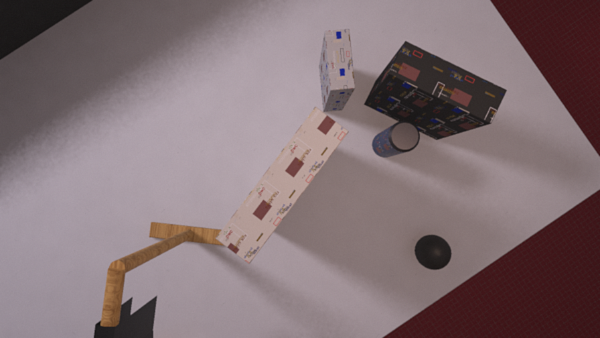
I want the one farther from the camera, the ball seen at x=432, y=252 or the box seen at x=336, y=70.
Answer: the ball
Please tell me the depth of the can seen at x=396, y=139 as seen from the camera. Measure in meters.
Answer: 0.546 meters
Could you check which is nearer to the camera, point x=579, y=70 or point x=260, y=236?
Answer: point x=260, y=236
What's the camera depth reading for point x=408, y=64 (meters)?
Answer: 0.488 meters
Judge whether point x=181, y=70 lies more than 1 meter away from the camera. Reply YES or NO.
Answer: NO
Let me know the depth of point x=268, y=249. Measure in meters.
Answer: 0.673 meters
